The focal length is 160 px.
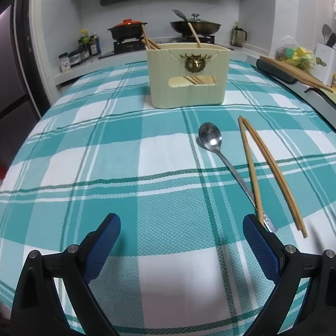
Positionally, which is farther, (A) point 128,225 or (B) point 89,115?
(B) point 89,115

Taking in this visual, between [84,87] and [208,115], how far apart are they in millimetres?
502

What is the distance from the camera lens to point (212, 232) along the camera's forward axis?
0.145 meters

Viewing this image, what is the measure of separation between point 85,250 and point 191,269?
0.097 metres

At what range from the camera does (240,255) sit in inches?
4.95

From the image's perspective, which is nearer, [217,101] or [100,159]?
[100,159]

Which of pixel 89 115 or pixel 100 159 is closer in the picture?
pixel 100 159

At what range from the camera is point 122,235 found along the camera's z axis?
0.150m

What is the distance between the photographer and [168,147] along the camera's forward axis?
22.9 cm

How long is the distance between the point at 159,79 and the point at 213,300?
0.326 metres

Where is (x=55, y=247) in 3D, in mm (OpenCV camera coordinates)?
(-137, 92, 137)

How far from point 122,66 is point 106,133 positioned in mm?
545

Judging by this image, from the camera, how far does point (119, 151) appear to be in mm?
233

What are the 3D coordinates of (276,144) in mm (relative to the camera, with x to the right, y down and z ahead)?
(185, -41, 225)

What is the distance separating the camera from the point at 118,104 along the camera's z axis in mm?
339

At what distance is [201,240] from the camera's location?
5.57 inches

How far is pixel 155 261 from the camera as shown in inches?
5.14

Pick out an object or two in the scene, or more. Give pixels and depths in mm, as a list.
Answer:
- metal spoon (218, 149): 220 mm
- cream utensil holder (189, 77): 269 mm
